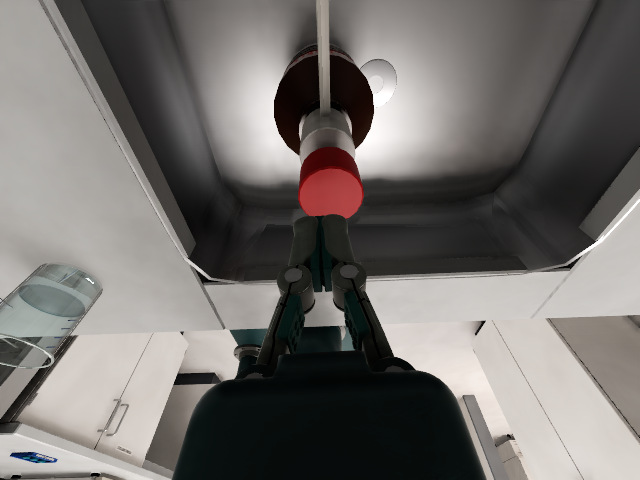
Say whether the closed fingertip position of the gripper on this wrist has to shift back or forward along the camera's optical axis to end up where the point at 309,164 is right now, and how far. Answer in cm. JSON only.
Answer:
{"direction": "forward", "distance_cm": 3.8}

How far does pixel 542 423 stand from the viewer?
147.0 cm

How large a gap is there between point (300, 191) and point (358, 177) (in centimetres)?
3.5

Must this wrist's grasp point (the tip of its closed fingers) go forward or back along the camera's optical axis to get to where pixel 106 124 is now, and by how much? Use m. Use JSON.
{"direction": "forward", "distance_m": 0.118}

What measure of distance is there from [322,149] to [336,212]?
0.134 feet

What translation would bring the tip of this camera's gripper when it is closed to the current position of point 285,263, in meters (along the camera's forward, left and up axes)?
(0.298, 0.056, -0.037)

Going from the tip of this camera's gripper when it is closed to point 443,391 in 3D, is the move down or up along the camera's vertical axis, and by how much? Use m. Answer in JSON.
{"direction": "down", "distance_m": 0.030}

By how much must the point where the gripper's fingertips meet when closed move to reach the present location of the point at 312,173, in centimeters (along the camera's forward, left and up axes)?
(2.8, 0.5, 3.9)

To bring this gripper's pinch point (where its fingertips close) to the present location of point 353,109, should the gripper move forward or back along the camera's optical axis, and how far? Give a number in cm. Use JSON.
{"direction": "forward", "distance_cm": 13.4}

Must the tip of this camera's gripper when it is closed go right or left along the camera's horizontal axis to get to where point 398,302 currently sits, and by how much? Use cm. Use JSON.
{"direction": "right", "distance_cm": 12.6}

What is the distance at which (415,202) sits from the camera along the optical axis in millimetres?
529

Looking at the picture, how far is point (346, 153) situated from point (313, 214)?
0.044 metres

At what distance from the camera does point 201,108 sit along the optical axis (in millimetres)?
410

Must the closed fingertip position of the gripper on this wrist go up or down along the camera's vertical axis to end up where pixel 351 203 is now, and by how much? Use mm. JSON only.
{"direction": "up", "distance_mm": 23}

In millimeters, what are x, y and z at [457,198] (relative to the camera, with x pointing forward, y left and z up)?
(524, -275, 83)

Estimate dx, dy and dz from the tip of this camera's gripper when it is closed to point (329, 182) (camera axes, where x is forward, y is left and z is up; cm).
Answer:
(3.2, -0.5, 3.4)

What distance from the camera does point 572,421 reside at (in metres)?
1.286

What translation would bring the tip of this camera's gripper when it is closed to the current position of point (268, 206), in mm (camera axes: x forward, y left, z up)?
(410, 105, 69)

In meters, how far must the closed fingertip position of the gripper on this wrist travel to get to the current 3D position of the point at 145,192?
0.256

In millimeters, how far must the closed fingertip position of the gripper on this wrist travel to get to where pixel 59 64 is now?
266
